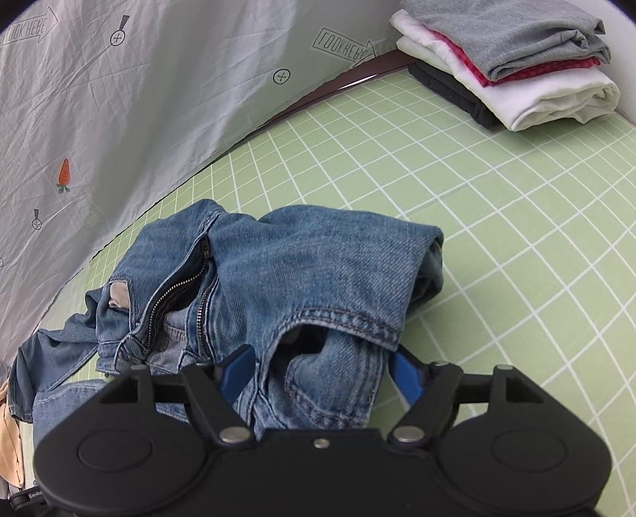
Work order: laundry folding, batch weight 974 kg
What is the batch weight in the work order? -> 974 kg
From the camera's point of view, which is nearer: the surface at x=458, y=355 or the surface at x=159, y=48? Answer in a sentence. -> The surface at x=458, y=355 is closer to the camera.
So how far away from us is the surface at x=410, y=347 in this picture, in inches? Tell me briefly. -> Close to 7.7 in.
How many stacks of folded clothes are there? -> There is one stack of folded clothes.
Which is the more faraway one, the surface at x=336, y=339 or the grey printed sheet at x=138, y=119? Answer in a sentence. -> I'd go with the grey printed sheet at x=138, y=119.
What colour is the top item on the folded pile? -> Grey.
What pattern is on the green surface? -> It has a grid of white lines.
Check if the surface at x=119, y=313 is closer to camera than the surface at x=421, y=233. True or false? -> False.
